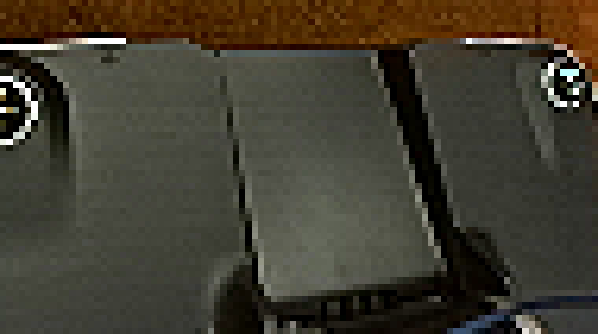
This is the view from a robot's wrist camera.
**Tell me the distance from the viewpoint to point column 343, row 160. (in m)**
0.546 m

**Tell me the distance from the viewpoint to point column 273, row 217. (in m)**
0.506 m

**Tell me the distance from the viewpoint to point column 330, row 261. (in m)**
0.509 m

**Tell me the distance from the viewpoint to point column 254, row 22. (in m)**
0.814 m

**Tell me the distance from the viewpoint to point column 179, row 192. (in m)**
0.456 m

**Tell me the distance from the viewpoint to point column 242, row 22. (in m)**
0.806 m

